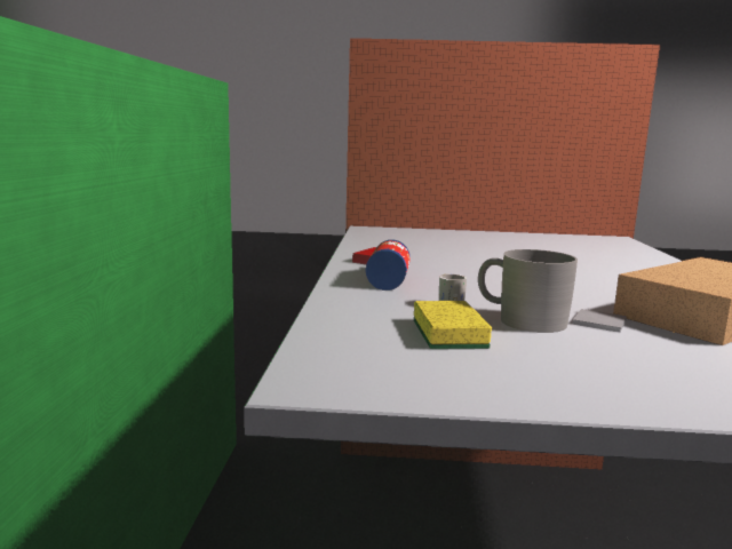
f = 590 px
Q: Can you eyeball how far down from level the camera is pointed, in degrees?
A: 13°.
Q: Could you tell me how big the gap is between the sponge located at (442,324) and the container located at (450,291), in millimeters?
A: 45 mm.
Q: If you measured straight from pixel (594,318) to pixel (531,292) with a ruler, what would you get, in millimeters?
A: 117 mm.
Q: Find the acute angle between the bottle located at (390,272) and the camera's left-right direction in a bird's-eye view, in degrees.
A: 82°.
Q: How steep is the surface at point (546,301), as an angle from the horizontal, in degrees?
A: 88°.
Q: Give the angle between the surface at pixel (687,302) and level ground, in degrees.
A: 90°.
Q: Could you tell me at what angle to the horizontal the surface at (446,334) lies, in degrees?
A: 89°.
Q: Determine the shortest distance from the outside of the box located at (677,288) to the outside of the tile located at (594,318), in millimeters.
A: 8 mm.
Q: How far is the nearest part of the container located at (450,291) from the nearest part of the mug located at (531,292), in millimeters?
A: 19 mm.
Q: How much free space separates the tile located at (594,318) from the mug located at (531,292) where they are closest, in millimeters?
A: 7 mm.
